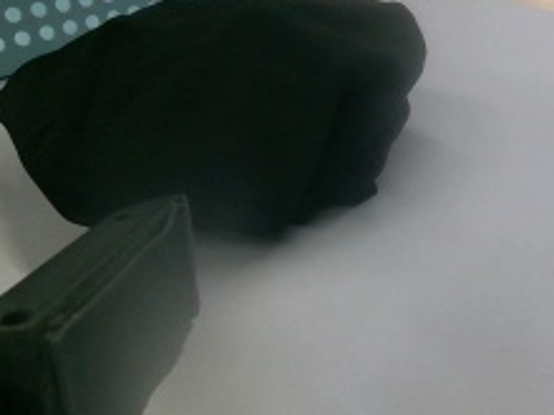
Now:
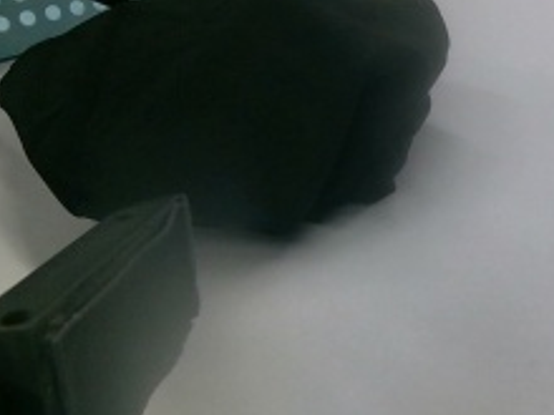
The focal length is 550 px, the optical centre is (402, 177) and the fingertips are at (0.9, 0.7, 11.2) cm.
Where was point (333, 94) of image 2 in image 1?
[312, 99]
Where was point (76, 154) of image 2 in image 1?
[70, 162]
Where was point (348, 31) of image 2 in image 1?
[328, 41]
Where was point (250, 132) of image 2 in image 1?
[234, 137]
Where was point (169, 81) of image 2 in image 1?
[158, 91]
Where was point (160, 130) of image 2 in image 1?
[149, 137]
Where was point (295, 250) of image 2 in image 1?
[281, 251]
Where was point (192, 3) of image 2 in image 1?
[179, 18]
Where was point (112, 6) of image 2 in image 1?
[101, 22]
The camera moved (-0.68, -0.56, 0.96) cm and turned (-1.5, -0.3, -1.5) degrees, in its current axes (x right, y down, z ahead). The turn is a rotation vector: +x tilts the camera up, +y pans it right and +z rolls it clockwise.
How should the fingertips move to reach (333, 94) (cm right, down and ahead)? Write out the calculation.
Match in image 1: (312, 99)
Lens distortion: small
With the camera's turn undone = (312, 99) rotated by (1.5, 0.3, 1.5) degrees = (317, 82)
Disparity in x = 317 - 333 = -16 px
Pixels from centre = 317 - 402 = -85 px
Depth = (focal length · move right - pixels from centre · move ahead) / disparity = (550 · (-0.68) - (-85) · 0.96) / (-16) = (-374 - (-81.6)) / (-16) = -292.4 / (-16) = 18.3 cm
Right of the camera = (x - centre x) · depth / focal length = (333 - 402) · 18.3 / 550 = -2.3 cm
Down from the camera = (y - centre y) · depth / focal length = (94 - 177) · 18.3 / 550 = -2.8 cm
Offset = (right, down, depth) - fingertips = (-2.3, -2.8, 18.3) - (0.9, 0.7, 11.2) = (-3.2, -3.5, 7.1) cm
Would closing now pinch that exact spot? no
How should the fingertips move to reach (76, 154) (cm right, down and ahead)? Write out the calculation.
Match in image 1: (70, 162)
Lens distortion: small
With the camera's turn undone = (70, 162) rotated by (1.5, 0.3, 1.5) degrees = (74, 139)
Disparity in y = 139 - 154 = -15 px
Pixels from centre = 139 - 177 = -38 px
Depth = (focal length · move down - pixels from centre · move ahead) / disparity = (550 · (-0.56) - (-38) · 0.96) / (-15) = (-308 - (-36.48)) / (-15) = -271.52 / (-15) = 18.1 cm
Right of the camera = (x - centre x) · depth / focal length = (76 - 402) · 18.1 / 550 = -10.7 cm
Down from the camera = (y - centre y) · depth / focal length = (154 - 177) · 18.1 / 550 = -0.8 cm
Offset = (right, down, depth) - fingertips = (-10.7, -0.8, 18.1) - (0.9, 0.7, 11.2) = (-11.6, -1.5, 6.9) cm
Would closing now pinch that exact spot? no
